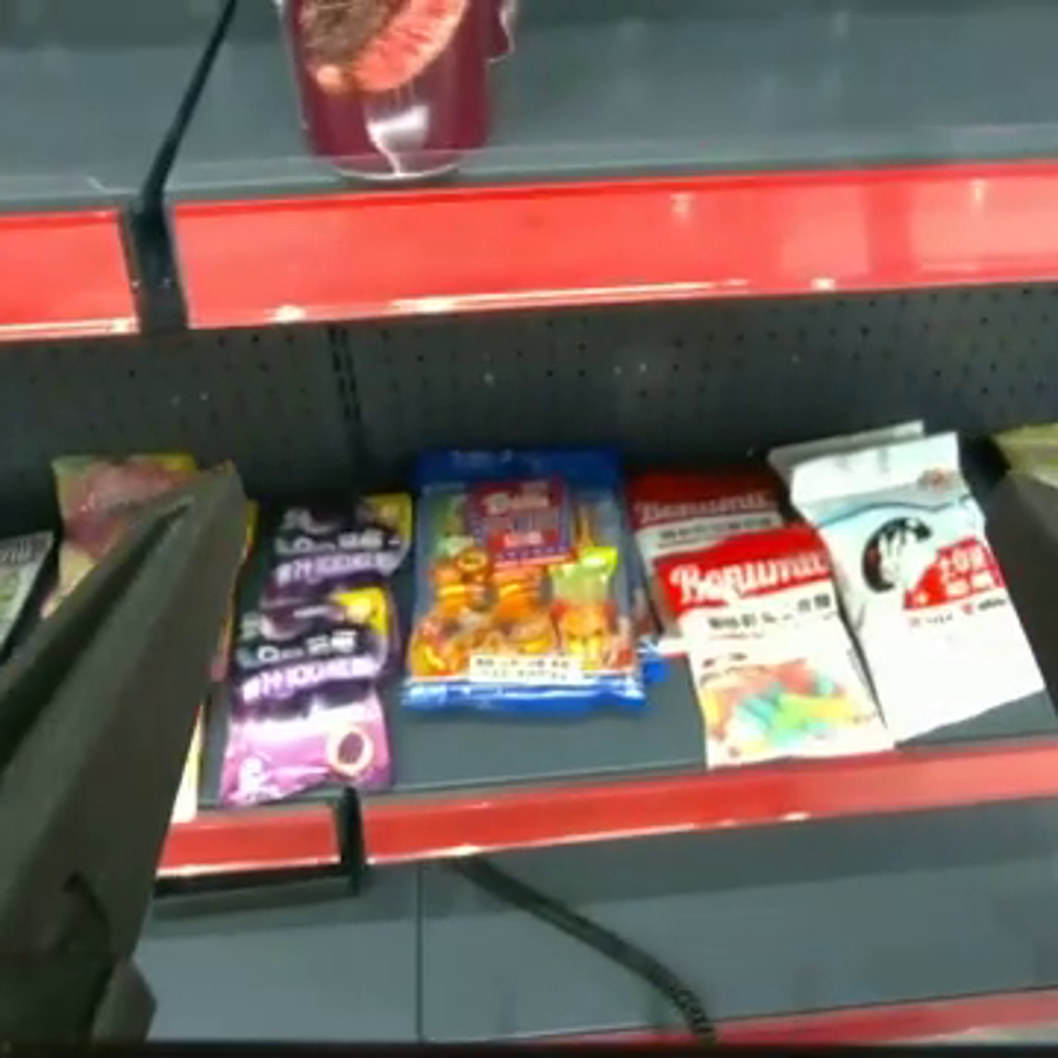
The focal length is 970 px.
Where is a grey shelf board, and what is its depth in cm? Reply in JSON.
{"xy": [648, 86], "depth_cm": 36.2}
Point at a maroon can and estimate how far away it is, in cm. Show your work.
Location: (392, 57)
Edges: (301, 91), (489, 91)
Span in the image = 489 - 301 = 188 px
Real span ~ 6.1 cm
Depth = focal length * real span / span in the image = 970 * 6.1 / 188 = 31.5 cm
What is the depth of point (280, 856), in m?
0.636
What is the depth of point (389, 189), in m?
0.318
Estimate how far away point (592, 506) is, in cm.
75.7
